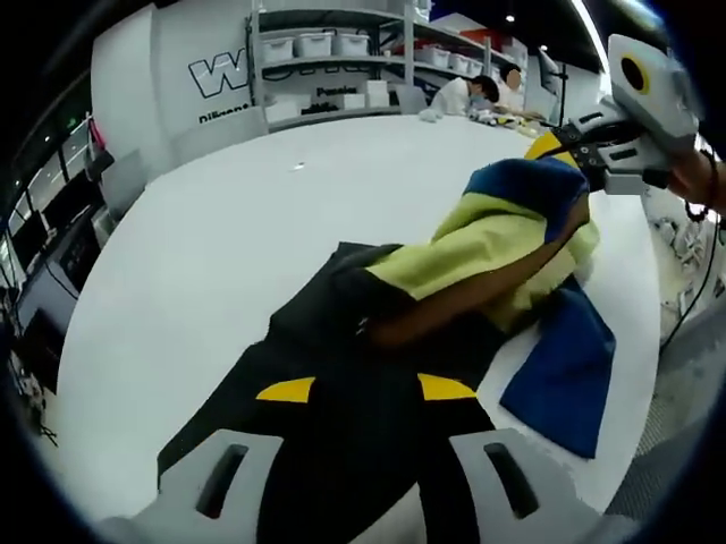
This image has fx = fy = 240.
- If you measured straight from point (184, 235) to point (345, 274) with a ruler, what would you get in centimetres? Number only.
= 27.0
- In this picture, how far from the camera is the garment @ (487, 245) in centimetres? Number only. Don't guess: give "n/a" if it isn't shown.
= 11.5
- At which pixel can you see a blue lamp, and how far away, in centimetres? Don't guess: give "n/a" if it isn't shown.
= n/a
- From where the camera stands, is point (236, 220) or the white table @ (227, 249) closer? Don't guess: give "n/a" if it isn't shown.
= white table @ (227, 249)
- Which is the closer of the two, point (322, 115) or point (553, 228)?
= point (553, 228)
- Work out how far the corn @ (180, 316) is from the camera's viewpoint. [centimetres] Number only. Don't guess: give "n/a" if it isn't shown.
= n/a
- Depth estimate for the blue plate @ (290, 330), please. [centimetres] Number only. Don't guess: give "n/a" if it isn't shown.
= n/a
